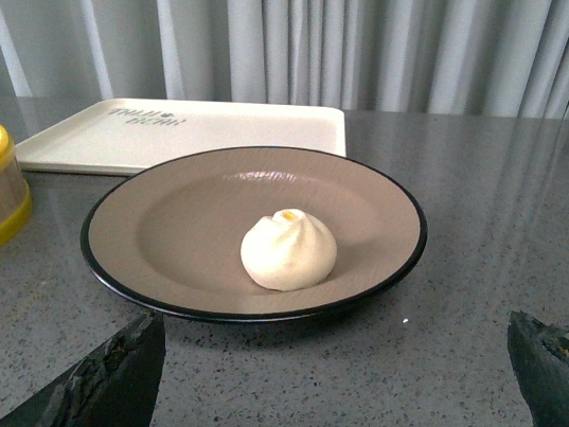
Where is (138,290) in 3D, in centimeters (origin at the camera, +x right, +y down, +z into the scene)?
(-7.4, 3.9, 21.4)

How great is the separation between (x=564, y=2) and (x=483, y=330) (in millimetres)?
579

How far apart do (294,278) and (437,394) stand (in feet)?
0.319

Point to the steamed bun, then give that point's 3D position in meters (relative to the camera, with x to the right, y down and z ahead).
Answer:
(288, 250), at (0.002, 0.021, 0.236)

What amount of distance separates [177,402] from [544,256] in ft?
0.966

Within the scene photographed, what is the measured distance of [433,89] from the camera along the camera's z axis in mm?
708

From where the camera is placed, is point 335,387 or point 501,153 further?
point 501,153

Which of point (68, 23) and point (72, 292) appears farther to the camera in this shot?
point (68, 23)

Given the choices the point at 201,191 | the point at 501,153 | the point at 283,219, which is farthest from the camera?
the point at 501,153

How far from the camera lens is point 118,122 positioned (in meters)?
0.634

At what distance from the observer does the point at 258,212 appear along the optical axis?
0.346m

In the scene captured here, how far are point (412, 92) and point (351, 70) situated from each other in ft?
0.377

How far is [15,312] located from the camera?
0.890ft

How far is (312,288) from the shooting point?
0.231 meters

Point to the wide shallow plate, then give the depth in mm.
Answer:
[155,230], 304 mm

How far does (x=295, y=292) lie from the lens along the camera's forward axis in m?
0.227

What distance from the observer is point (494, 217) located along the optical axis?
388mm

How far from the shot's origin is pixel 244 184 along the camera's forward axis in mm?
368

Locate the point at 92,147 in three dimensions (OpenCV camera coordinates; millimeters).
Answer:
(-241, -82, 536)
